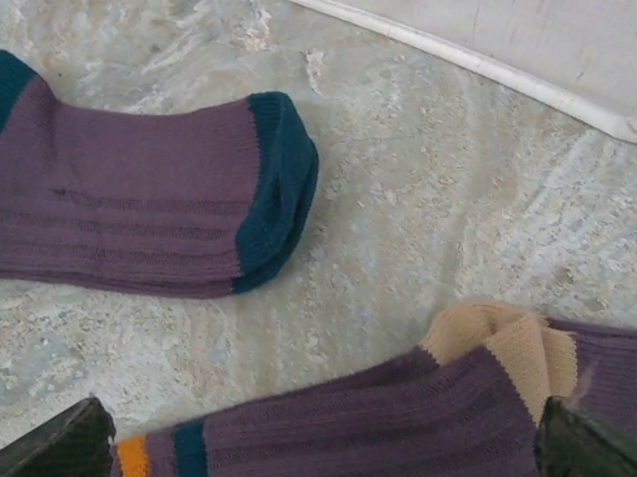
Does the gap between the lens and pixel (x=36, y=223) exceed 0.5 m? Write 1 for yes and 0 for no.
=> 0
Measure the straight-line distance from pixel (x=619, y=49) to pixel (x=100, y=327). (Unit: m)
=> About 0.211 m.
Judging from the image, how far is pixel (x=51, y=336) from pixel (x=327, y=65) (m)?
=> About 0.162 m.
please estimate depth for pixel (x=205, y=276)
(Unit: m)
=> About 0.177 m.
